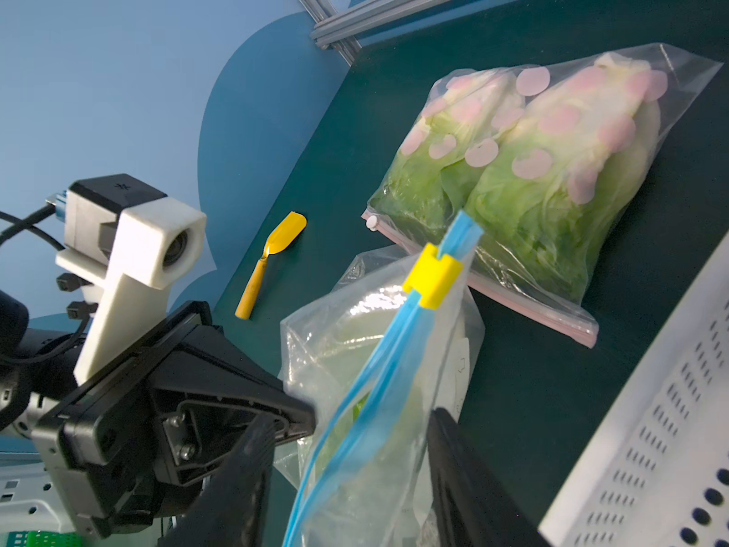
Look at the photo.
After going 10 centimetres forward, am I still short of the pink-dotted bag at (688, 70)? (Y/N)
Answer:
Y
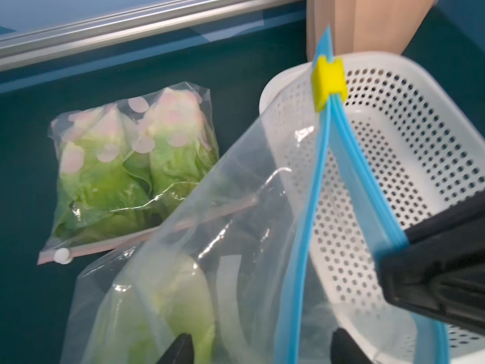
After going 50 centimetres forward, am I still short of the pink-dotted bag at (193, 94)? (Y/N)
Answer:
N
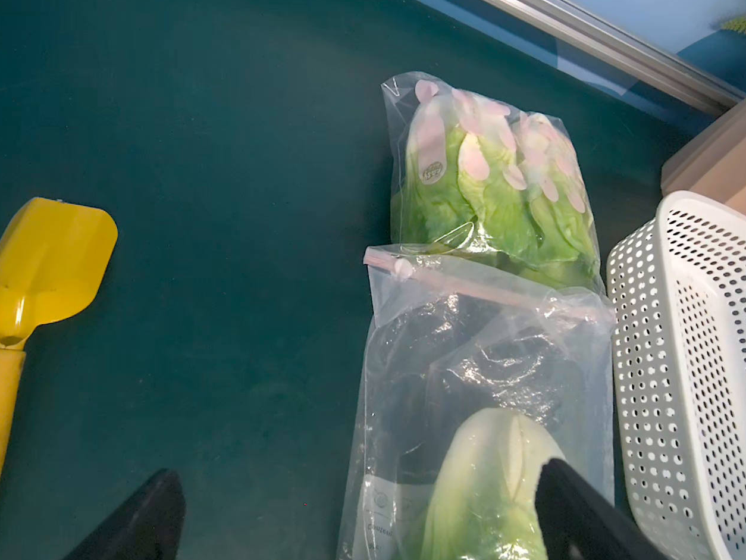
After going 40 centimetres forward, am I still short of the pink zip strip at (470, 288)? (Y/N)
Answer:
N
